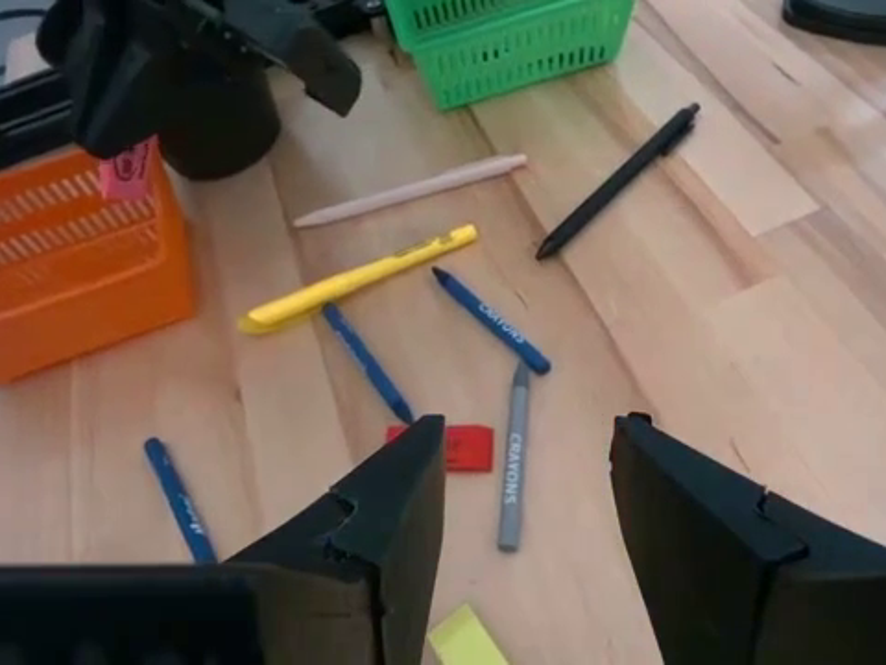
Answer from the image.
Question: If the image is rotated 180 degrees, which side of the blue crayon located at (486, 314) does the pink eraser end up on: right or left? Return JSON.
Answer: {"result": "right"}

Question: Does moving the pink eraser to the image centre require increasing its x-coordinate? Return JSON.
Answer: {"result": "yes"}

